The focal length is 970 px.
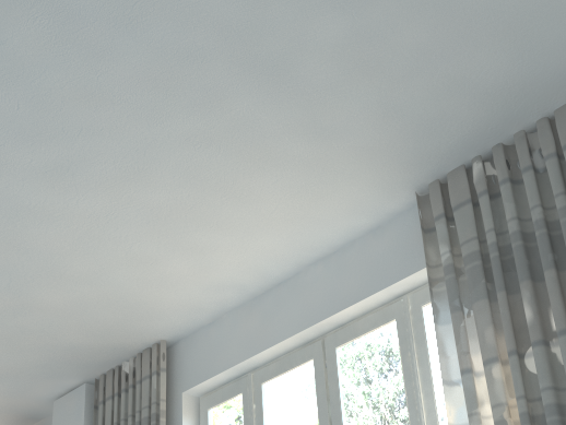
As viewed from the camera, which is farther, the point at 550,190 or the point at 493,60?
the point at 550,190

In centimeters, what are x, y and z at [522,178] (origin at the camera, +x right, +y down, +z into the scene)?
(94, -13, 384)

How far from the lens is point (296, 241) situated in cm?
449

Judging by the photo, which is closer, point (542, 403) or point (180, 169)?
point (542, 403)

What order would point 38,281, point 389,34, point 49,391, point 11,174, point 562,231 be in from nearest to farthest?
1. point 389,34
2. point 562,231
3. point 11,174
4. point 38,281
5. point 49,391

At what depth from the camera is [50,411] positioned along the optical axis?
6.17 meters

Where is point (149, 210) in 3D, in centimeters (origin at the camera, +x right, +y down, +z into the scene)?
(-58, -1, 418)

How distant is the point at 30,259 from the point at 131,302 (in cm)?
64

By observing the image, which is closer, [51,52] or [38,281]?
[51,52]

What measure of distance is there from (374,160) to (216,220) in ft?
2.55

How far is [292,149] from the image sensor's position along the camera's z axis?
12.6ft

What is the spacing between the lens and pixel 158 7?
123 inches

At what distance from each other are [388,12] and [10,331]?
9.58ft

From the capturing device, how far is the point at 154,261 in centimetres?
456

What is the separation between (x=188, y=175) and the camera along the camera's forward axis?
3.96 meters

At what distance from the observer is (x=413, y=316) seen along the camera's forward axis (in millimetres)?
4208

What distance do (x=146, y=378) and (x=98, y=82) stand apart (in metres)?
2.33

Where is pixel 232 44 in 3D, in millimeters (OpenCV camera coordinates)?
(-173, -571, 3304)

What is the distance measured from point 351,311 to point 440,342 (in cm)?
68

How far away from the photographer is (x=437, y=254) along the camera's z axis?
13.3 feet

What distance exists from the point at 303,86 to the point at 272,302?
1.59 metres

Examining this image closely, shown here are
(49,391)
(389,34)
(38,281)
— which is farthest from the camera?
(49,391)

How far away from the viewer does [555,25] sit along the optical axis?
333 cm
